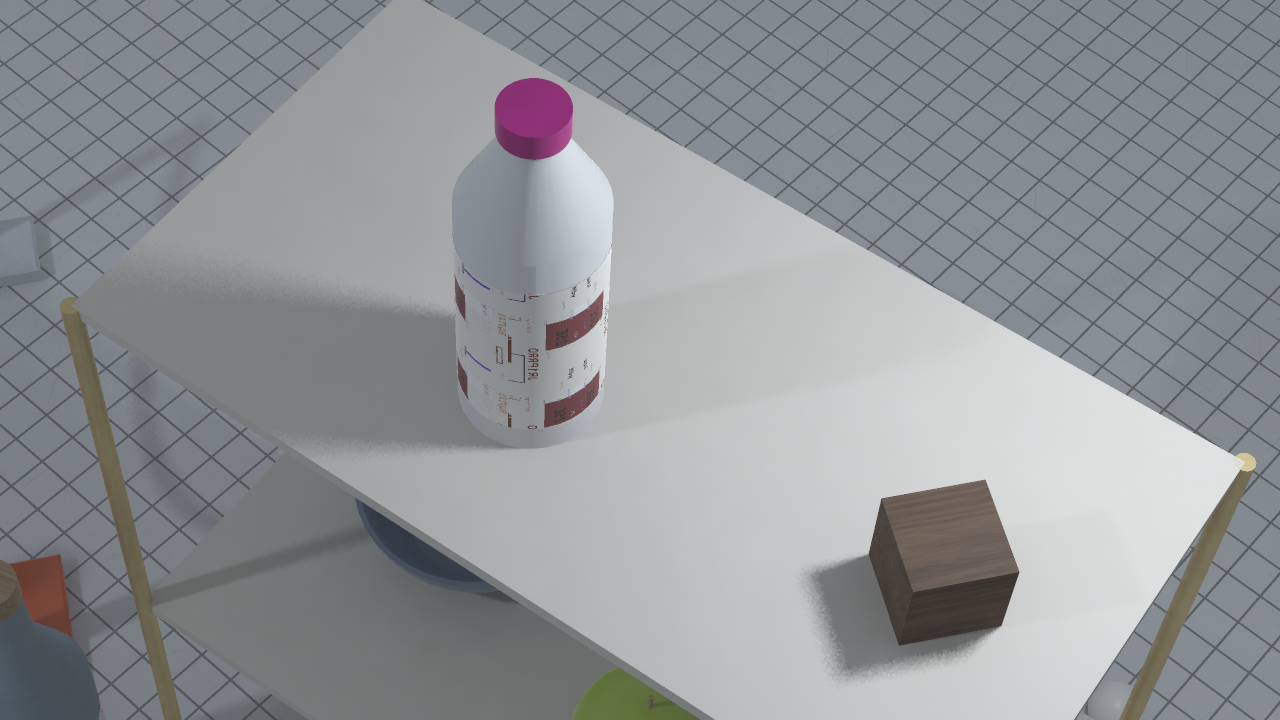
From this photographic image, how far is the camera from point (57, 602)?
1.629m

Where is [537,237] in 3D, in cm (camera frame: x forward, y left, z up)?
(96.6, 4.0, 4.8)

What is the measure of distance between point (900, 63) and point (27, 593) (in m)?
0.791

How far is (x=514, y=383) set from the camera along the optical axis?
3.410 feet

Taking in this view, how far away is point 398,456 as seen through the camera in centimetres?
107.4

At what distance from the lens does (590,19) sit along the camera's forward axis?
77.39 inches

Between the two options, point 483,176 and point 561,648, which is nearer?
point 483,176

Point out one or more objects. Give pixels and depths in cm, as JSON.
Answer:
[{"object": "bottle", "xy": [531, 274], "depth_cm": 97.6}]

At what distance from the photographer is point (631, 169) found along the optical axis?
1172mm

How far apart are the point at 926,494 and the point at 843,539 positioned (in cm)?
5.4

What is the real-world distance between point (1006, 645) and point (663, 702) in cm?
24.9

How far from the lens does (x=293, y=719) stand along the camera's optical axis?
1595 mm

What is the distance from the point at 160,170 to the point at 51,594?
37.5 cm

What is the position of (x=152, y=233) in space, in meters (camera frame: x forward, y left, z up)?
(1.138, 0.224, 0.058)

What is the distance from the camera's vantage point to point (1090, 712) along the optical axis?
1.609 metres

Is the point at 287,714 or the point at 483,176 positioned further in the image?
the point at 287,714

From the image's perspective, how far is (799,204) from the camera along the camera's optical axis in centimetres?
186.7

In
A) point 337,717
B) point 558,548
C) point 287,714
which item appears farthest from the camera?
point 287,714
